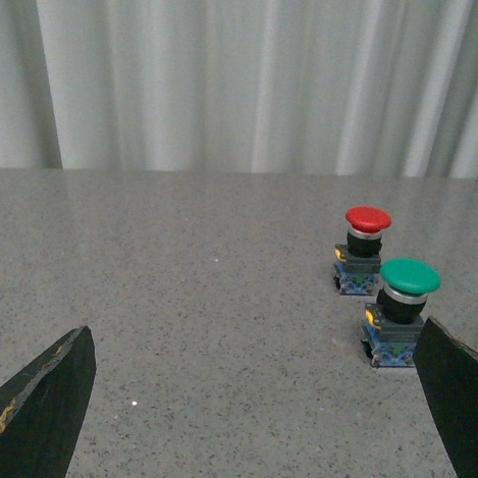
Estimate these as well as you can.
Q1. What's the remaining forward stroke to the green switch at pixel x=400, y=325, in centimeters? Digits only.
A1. 13.6

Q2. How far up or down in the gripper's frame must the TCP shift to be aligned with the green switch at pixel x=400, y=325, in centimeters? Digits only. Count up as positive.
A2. -11.7

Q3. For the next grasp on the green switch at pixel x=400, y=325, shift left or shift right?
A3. right

